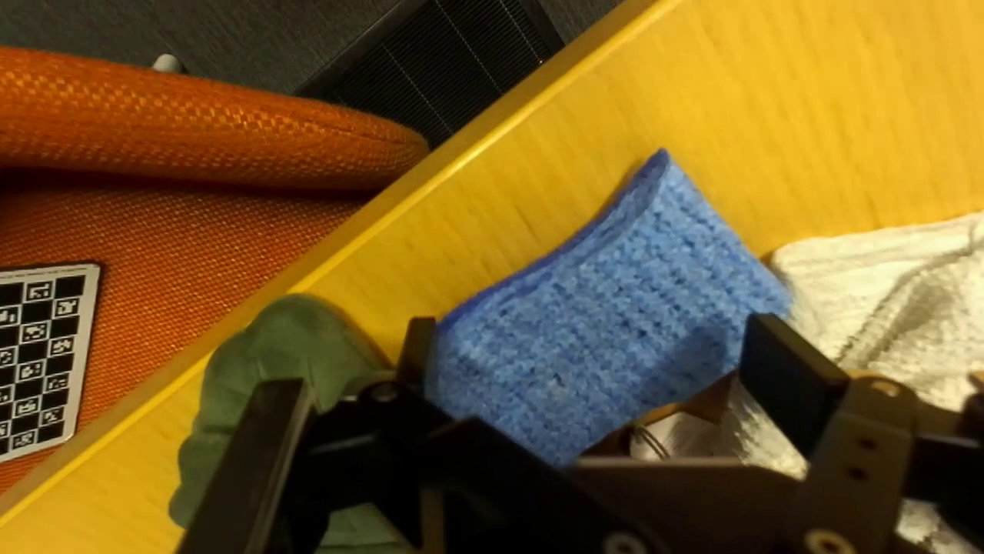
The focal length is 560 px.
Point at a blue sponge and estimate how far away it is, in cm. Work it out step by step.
Pixel: (589, 343)
Endpoints: (541, 259), (655, 406)
Apparent size = √((655 - 541)² + (406 - 259)²) = 186 px
Real size ≈ 5.7 cm
Depth = focal length × real size / apparent size = 560 × 5.7 / 186 = 17.2 cm
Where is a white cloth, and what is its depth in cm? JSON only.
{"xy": [886, 285], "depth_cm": 18.9}
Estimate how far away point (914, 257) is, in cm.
18.5
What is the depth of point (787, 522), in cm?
8.0
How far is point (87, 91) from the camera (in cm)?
23.1
